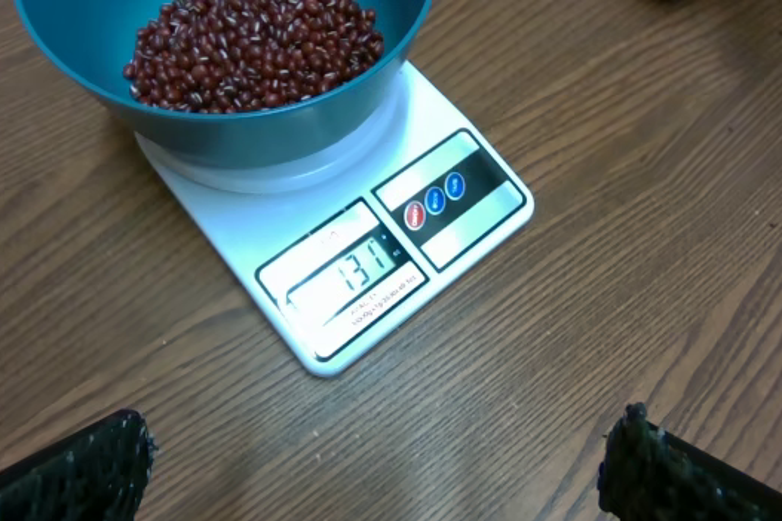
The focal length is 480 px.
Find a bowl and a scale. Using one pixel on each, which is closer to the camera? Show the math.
Bowl: at (82, 30), depth ≈ 20.8 cm
Scale: at (349, 229), depth ≈ 24.3 cm
Depths: 20.8 < 24.3
Closer: bowl
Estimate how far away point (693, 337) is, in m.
0.256
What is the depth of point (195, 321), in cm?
24.1
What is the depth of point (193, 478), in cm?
21.6
